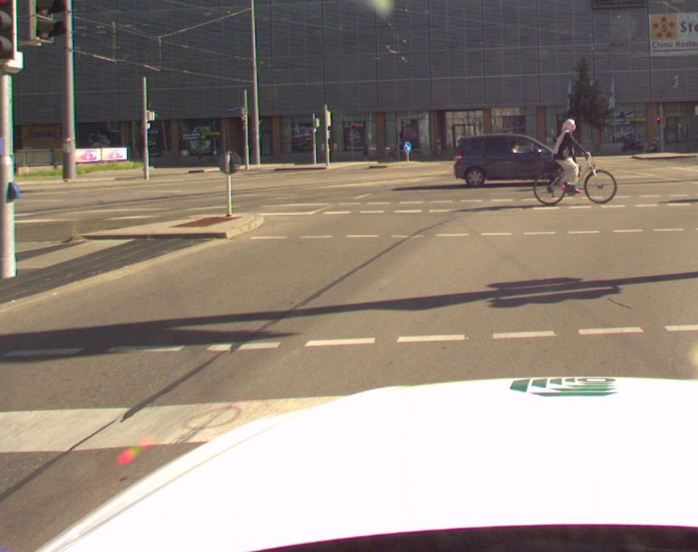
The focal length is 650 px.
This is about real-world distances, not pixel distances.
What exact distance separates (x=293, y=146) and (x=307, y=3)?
14111mm

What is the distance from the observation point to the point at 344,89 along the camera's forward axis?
213 ft

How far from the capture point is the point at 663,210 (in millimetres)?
11291

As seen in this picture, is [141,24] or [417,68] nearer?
[417,68]

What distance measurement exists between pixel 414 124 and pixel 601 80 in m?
19.0

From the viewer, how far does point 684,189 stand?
14.6 m

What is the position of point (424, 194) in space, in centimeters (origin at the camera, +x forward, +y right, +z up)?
(1674, 189, 195)

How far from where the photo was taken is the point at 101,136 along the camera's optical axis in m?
75.3

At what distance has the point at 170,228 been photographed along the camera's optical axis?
11780 mm

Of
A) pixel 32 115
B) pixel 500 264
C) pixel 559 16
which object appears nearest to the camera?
pixel 500 264

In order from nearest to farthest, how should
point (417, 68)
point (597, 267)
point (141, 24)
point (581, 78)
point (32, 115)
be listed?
point (597, 267)
point (581, 78)
point (417, 68)
point (141, 24)
point (32, 115)

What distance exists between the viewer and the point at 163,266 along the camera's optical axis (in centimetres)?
897

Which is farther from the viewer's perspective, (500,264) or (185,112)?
(185,112)

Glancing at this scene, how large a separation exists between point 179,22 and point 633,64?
1981 inches

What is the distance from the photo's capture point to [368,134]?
215 ft

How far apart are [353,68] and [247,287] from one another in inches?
2373

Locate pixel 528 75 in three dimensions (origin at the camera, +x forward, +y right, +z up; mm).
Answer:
(58193, 16430, 18235)

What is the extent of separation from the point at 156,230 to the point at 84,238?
92cm

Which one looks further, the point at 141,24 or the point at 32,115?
the point at 32,115

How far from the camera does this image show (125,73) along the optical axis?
7246cm

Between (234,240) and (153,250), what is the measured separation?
111cm

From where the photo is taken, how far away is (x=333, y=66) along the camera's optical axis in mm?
64884

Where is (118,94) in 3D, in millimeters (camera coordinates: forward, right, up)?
(73607, -22496, 18453)
